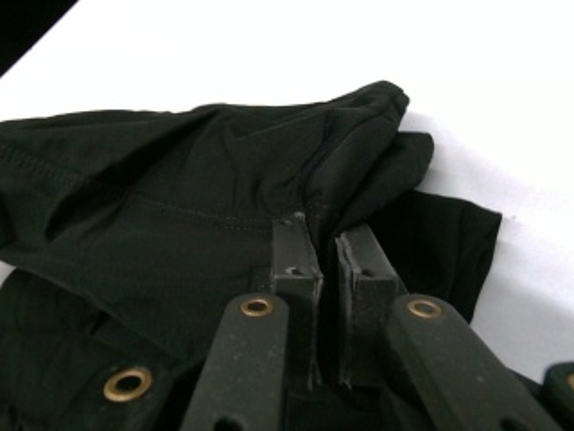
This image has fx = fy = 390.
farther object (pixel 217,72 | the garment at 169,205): Pixel 217,72
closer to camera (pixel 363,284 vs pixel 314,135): Pixel 363,284
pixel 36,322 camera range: 20.0 cm
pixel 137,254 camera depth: 14.7 cm
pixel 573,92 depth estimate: 15.6 cm
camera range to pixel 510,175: 15.0 cm
